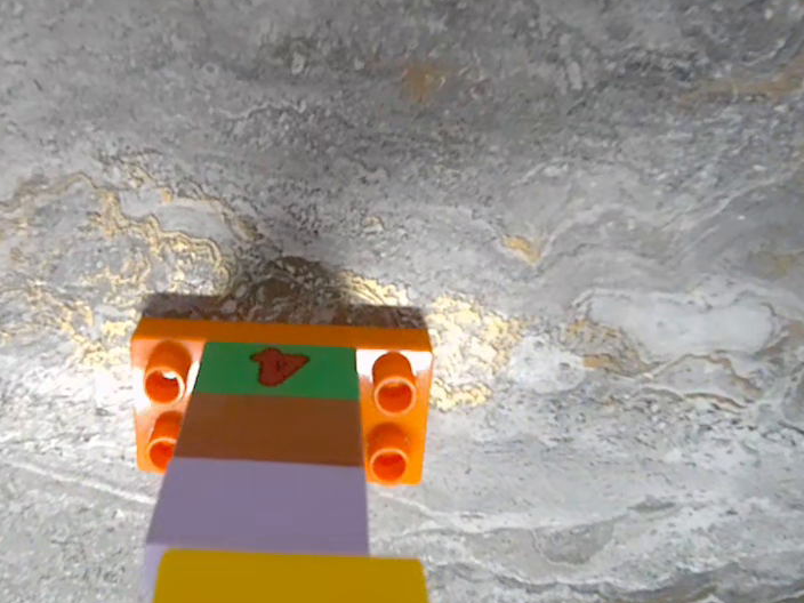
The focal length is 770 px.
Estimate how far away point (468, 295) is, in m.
0.164
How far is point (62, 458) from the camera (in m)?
0.184
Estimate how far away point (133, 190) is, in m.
0.159
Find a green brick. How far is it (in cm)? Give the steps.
Position in the image: (324, 379)
Opposite edges: (200, 367), (357, 374)
Size in the image = √((357 − 200)² + (374 − 367)²) = 157 px
Actual size ≈ 3.0 cm
Depth = focal length × actual size / size in the image = 770 × 3.0 / 157 = 14.7 cm
